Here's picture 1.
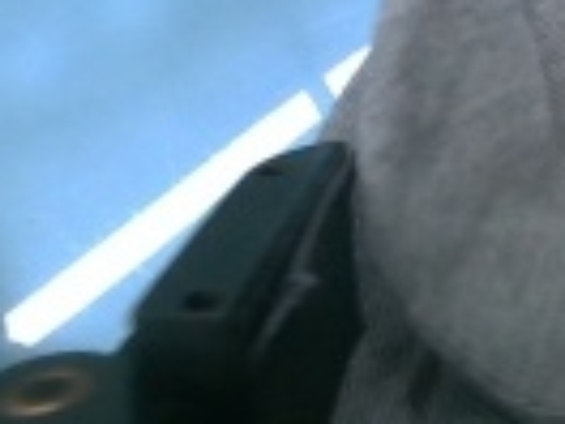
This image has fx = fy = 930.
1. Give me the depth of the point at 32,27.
5.5in
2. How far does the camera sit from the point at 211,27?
5.4in
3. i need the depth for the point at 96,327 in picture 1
5.4in
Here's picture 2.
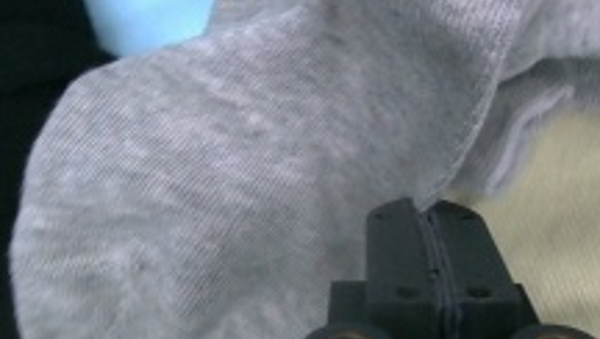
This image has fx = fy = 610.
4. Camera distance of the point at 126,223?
3.9in
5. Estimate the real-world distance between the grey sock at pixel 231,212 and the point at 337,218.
0.7in
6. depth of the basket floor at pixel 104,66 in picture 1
5.4in
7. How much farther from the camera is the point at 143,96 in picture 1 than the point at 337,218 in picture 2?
1.2in
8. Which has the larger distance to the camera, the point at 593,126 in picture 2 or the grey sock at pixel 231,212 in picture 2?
the point at 593,126 in picture 2
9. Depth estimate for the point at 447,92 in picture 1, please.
3.7in
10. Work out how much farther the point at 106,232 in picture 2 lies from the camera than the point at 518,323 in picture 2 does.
0.9in
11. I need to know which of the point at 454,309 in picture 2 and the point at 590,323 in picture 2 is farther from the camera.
the point at 590,323 in picture 2
